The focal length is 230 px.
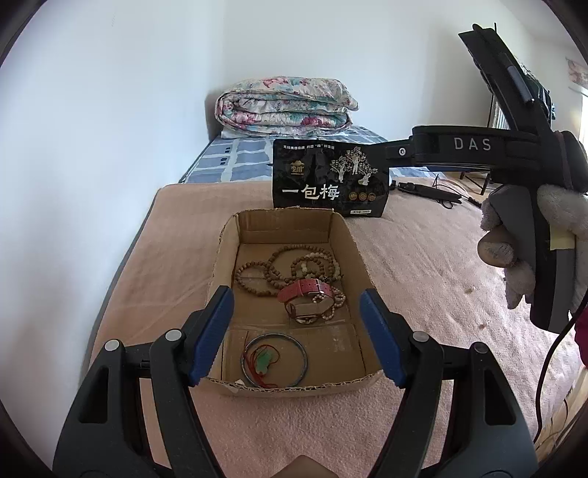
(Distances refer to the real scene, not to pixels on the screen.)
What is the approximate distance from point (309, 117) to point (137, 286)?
3.584ft

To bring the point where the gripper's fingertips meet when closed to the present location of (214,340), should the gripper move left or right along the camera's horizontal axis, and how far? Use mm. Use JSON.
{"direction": "left", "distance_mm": 34}

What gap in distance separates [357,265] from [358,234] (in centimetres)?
15.1

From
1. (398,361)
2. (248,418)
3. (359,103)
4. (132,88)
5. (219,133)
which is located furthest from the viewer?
(359,103)

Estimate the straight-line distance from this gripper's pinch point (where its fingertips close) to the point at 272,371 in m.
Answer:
0.136

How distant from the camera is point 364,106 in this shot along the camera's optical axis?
1490 mm

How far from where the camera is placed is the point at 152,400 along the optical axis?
0.520ft

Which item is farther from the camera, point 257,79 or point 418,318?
point 257,79

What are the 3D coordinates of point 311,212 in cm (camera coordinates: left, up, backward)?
(-2.6, 3.0, -35.9)

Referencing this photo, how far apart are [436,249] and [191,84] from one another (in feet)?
3.128

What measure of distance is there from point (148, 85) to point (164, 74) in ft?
0.348

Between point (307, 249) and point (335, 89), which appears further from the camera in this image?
point (335, 89)

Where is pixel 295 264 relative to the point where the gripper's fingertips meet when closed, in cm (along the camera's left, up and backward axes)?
(-0.1, -1.2, -19.8)

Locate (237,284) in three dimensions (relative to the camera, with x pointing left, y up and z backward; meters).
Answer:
(0.080, -0.072, -0.304)

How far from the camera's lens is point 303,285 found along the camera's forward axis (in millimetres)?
239

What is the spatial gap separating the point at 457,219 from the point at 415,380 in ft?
1.902

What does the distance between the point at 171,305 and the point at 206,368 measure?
243mm

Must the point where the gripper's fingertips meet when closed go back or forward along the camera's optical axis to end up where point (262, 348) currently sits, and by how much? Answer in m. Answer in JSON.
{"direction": "forward", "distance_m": 0.096}

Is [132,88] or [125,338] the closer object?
[125,338]

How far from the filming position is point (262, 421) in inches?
6.44

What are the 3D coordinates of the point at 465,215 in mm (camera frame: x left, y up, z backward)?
(-474, 46, -501)

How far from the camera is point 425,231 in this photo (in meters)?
0.431

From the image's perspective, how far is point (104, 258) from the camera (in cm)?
27.5

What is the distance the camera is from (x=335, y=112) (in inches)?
41.92

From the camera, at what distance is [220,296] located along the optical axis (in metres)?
0.103

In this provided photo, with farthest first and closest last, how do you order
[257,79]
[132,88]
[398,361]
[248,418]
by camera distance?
[257,79] → [132,88] → [248,418] → [398,361]

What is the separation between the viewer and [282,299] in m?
0.242
